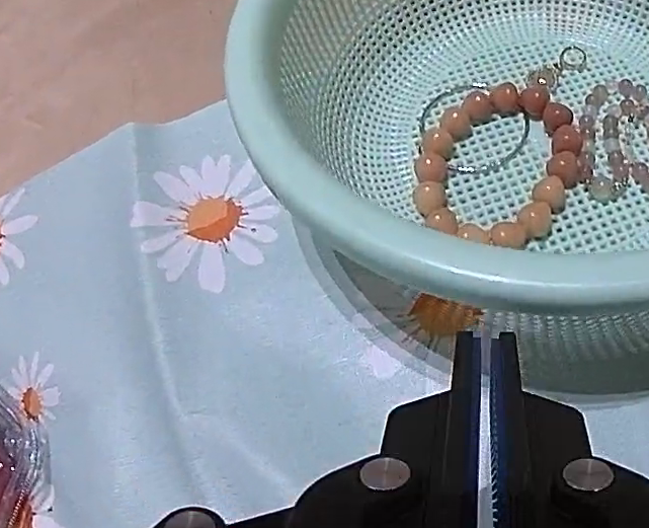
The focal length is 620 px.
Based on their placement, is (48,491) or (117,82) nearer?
(48,491)

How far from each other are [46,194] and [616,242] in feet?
0.801

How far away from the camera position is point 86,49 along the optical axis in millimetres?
334

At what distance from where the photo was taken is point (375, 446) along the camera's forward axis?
0.191 m

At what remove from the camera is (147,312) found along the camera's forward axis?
22.9 cm

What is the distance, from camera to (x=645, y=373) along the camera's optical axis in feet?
0.584

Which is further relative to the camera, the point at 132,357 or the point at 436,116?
the point at 436,116

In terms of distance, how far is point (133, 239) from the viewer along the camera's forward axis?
9.54 inches

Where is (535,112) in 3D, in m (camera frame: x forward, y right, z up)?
(0.228, 0.081, 0.059)

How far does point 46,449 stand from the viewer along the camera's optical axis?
0.728ft

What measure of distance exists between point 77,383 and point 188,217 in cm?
8.0

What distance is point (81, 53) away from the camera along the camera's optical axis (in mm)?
333

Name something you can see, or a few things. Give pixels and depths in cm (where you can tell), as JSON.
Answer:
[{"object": "orange bead bracelet", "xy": [481, 169]}, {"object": "daisy cloth", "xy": [176, 306], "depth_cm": 22.8}]

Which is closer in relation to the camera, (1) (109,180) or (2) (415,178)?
(2) (415,178)

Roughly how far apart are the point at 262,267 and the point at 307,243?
0.73 inches

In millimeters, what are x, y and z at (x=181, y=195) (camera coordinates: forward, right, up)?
(249, -59, 26)

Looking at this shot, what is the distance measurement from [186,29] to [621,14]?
221 millimetres

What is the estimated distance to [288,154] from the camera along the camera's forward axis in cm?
15.7
